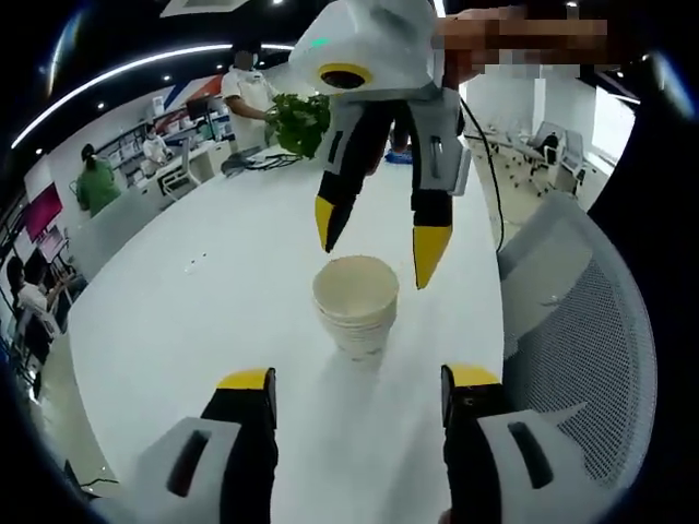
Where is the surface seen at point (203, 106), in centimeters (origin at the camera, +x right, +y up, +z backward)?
(-263.8, 271.1, -265.8)

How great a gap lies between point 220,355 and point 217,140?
4.194 metres

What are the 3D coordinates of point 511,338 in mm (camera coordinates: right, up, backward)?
(297, -145, -349)

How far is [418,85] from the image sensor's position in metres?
0.092

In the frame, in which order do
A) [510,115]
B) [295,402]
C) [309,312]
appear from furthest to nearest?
[510,115], [309,312], [295,402]

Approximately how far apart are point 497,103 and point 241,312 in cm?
528.7

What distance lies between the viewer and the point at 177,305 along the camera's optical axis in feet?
1.111

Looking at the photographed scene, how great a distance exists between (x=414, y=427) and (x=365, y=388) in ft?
0.240

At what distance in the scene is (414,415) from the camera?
8.01 inches

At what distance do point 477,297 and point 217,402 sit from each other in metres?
0.346

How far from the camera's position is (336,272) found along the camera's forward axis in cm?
20.3

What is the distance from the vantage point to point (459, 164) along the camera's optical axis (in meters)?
0.124

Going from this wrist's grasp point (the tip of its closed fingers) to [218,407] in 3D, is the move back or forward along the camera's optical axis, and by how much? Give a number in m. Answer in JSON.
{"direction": "back", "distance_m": 0.060}

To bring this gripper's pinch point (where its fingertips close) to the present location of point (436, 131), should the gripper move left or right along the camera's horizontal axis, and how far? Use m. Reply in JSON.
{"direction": "right", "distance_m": 0.052}

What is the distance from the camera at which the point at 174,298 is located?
35.3 cm

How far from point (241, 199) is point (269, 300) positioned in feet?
1.578

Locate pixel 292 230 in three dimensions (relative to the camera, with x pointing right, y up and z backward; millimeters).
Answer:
(-138, 69, -488)

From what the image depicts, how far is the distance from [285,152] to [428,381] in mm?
1220

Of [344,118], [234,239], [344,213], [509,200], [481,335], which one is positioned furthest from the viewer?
[509,200]

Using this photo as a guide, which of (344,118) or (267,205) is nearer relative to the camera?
(344,118)

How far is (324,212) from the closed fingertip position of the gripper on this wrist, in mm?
116

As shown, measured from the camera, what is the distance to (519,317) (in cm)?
34.6

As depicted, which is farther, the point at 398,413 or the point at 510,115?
the point at 510,115

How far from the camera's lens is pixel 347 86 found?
3.95 inches

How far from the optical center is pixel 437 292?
0.332 meters

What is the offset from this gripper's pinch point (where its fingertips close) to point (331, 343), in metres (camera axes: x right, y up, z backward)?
(-0.028, -0.053, -0.158)
